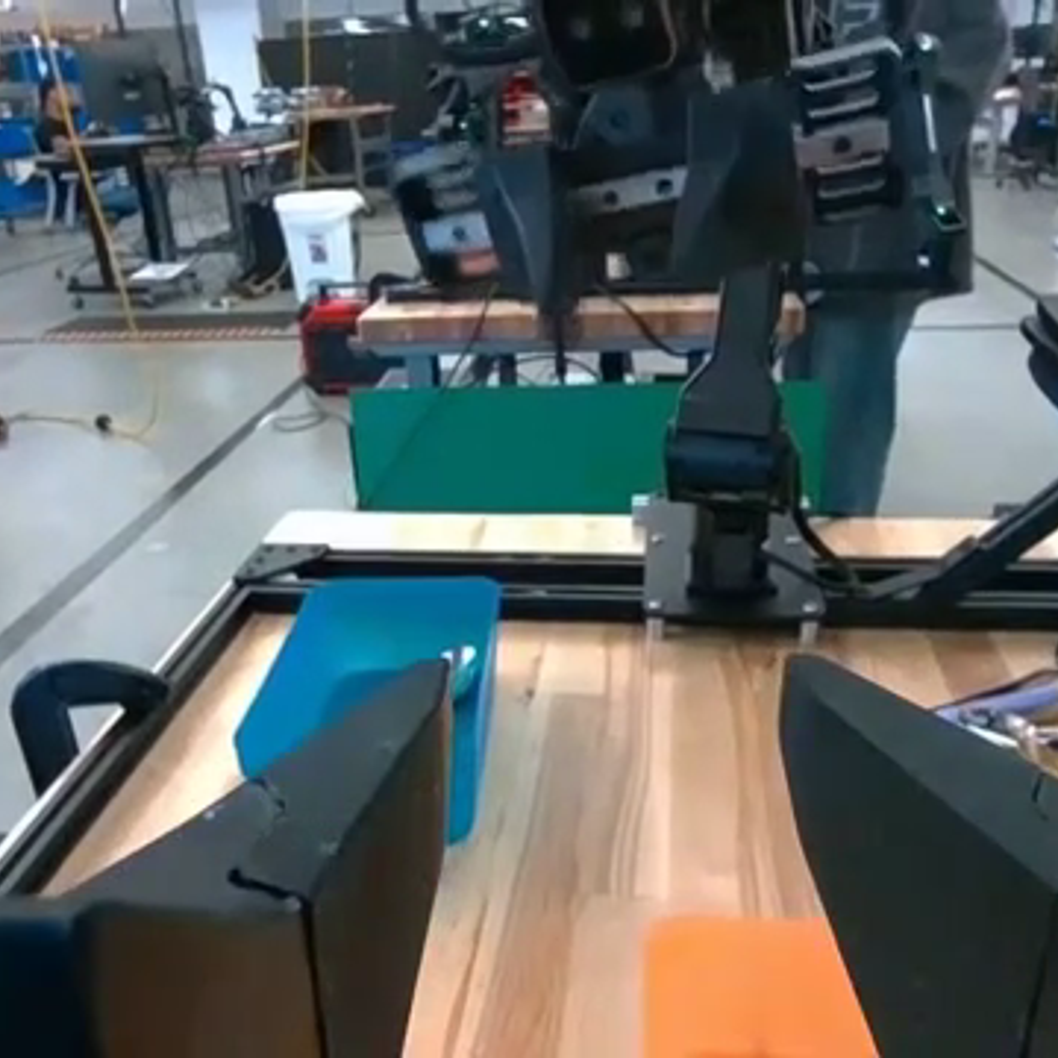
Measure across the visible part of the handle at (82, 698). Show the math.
Real size ≈ 8.9 cm
Edge pixels: (18, 746), (127, 666)
Size in the image = √((127 - 18)² + (746 - 666)²) = 135 px
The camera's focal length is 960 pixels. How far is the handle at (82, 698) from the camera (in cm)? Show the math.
Depth = focal length × real size / size in the image = 960 × 8.9 / 135 = 63.3 cm
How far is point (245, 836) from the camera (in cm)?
6.4
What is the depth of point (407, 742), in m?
0.08
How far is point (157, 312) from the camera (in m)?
5.48
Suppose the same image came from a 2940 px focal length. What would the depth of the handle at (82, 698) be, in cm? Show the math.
Depth = focal length × real size / size in the image = 2940 × 8.9 / 135 = 193.8 cm
